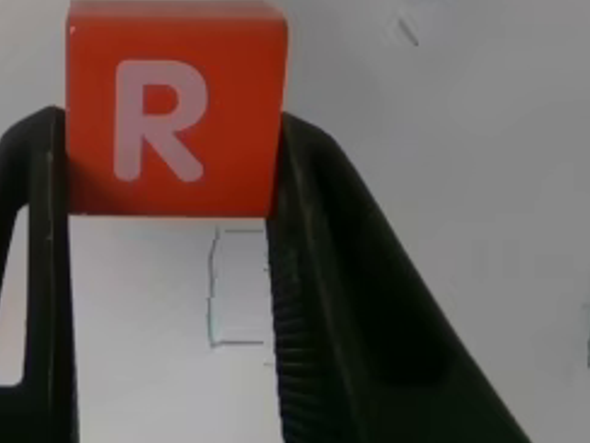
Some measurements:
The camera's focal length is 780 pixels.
The camera sees pixel (296, 112) at a depth of 20.3 cm.
The camera sees pixel (492, 131) at a depth of 21.6 cm.
The camera sees pixel (463, 434) at a depth of 8.0 cm.
The camera sees pixel (177, 432) at a depth of 24.8 cm.
The camera sees pixel (535, 395) at a depth of 26.2 cm.
The camera sees pixel (463, 30) at a depth of 20.1 cm.
Pixel (421, 6) appears at a camera distance of 19.6 cm.
